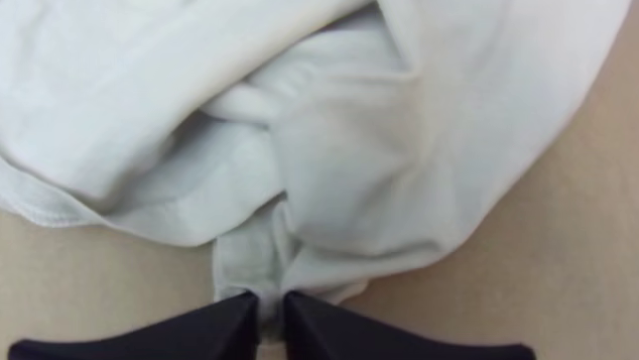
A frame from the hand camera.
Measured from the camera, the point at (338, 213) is 109 millimetres away.
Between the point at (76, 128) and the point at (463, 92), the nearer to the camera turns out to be the point at (76, 128).
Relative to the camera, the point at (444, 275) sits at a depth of 126 millimetres.
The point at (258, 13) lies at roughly 125 millimetres from the camera.
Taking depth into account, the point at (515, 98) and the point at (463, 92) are 29 millimetres apart.
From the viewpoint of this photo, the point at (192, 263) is 119 millimetres away.
